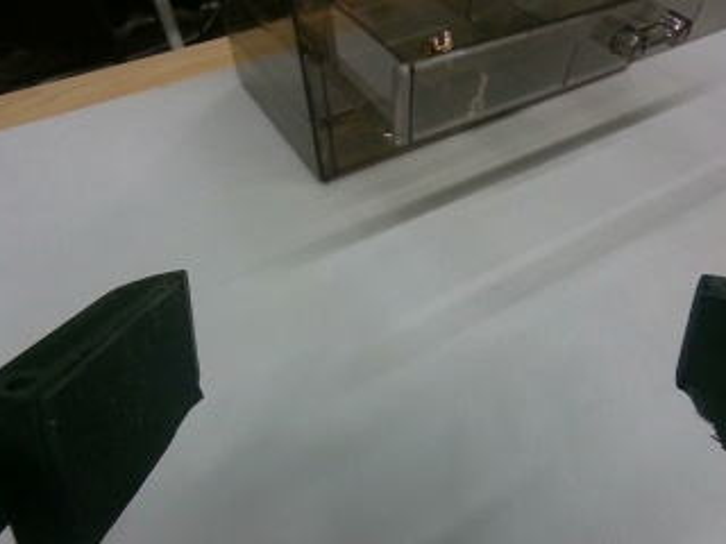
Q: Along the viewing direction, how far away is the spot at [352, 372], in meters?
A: 0.188
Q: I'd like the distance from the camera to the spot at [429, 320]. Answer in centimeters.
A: 20.2
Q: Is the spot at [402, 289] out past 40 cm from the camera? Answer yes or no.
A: no
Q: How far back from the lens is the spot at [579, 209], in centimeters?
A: 23.9
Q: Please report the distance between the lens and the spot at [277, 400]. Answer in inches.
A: 7.2
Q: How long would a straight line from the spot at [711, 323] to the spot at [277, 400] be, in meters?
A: 0.143
